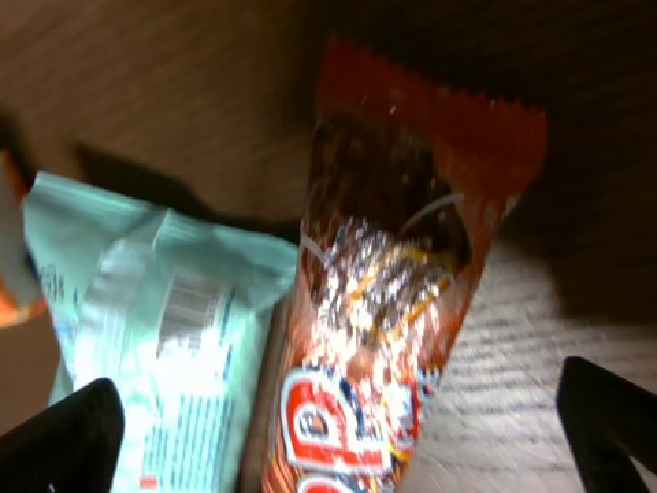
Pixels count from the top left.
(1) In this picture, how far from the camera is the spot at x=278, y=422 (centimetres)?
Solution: Approximately 12.7cm.
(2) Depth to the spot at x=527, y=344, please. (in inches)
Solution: Approximately 4.5in.
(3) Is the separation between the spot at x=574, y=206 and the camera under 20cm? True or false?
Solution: True.
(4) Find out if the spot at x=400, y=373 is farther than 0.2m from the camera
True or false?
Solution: False.
